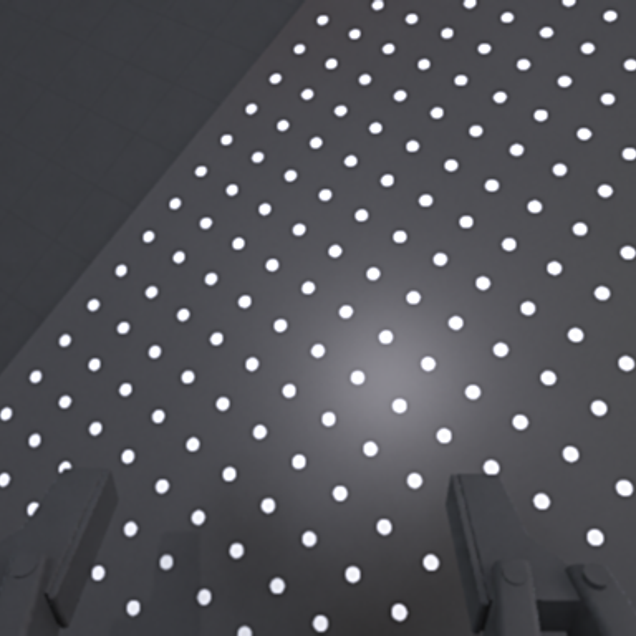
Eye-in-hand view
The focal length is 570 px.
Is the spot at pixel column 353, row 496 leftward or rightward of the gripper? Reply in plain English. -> Right, judging by the image.
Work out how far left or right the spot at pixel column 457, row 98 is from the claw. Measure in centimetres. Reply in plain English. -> It comes to 5.8 centimetres to the right.
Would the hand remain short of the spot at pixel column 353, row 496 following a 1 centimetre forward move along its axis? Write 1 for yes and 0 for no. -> 1
